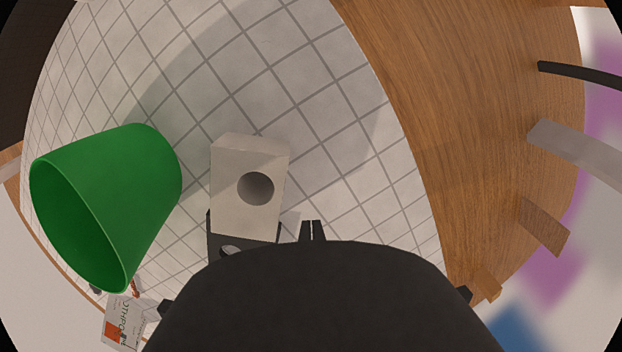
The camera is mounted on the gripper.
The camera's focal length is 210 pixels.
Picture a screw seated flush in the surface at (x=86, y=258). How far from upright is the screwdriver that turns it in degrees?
88
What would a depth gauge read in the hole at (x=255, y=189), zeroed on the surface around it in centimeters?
3.3
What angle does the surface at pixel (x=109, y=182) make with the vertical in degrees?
2
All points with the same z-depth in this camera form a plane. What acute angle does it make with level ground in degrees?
25
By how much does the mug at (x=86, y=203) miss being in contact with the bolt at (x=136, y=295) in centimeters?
11.9
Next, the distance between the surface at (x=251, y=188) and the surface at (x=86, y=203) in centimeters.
11.1
